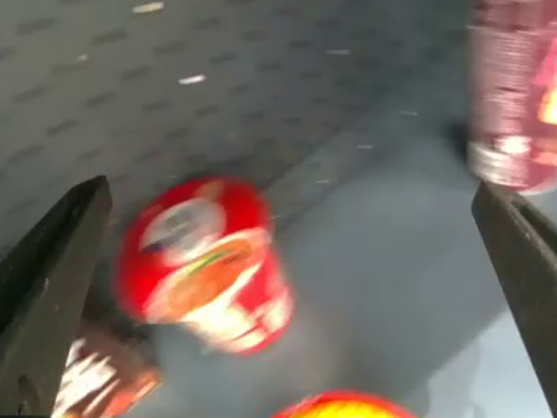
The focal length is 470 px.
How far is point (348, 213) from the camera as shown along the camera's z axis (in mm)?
391

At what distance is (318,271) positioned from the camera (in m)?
0.369

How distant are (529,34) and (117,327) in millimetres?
321

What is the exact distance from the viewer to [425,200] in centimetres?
37.5

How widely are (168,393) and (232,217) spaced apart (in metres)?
0.158

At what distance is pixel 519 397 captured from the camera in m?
0.276

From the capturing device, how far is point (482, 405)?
0.278 meters

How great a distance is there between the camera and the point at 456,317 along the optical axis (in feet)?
1.031

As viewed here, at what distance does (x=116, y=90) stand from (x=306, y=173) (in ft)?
0.570

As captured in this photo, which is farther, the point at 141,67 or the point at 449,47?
the point at 449,47

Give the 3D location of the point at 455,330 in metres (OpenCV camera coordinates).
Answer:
(0.117, 0.080, 0.309)

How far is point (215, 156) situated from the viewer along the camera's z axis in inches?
12.86

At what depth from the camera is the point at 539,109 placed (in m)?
0.287

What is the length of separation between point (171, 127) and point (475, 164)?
226 mm

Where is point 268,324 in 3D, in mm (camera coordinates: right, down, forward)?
(-7, 81, 323)

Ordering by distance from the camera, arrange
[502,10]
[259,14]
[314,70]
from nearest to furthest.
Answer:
1. [502,10]
2. [259,14]
3. [314,70]

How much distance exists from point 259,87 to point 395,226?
6.02 inches

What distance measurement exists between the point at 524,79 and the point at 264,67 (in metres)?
0.156

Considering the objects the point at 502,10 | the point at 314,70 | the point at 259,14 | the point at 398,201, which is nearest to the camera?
the point at 502,10

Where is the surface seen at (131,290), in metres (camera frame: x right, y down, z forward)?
(-0.090, 0.050, 0.278)

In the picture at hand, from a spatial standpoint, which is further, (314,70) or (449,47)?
(449,47)

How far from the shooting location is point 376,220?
379 mm
